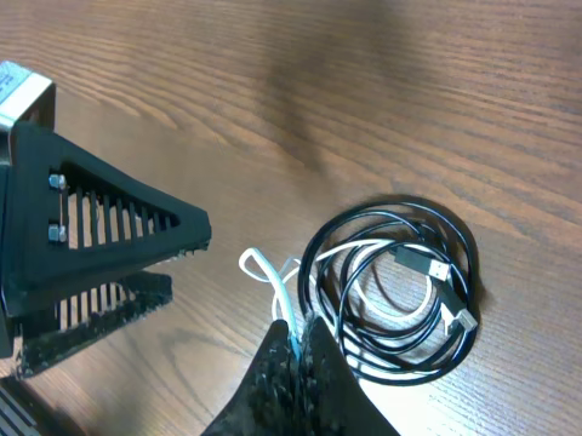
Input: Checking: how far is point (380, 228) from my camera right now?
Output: In camera coordinates, point (380, 228) has a depth of 31.7 centimetres.
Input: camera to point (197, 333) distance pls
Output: The camera's distance to point (197, 333) comes out to 39.1 centimetres.
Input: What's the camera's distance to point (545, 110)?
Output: The camera's distance to point (545, 110) comes out to 27.1 centimetres.
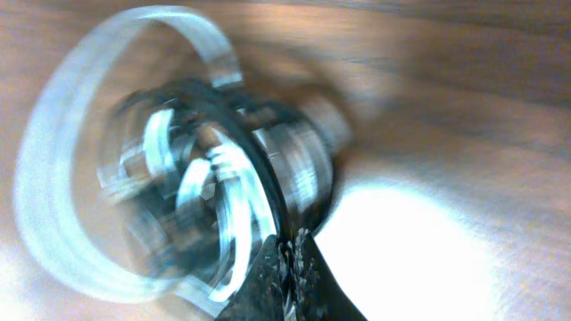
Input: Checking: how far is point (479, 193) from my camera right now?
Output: In camera coordinates, point (479, 193) has a depth of 9.8 centimetres.
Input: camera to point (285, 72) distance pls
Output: The camera's distance to point (285, 72) comes out to 11.6 centimetres.
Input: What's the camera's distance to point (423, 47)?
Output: The camera's distance to point (423, 47) comes out to 9.3 centimetres.
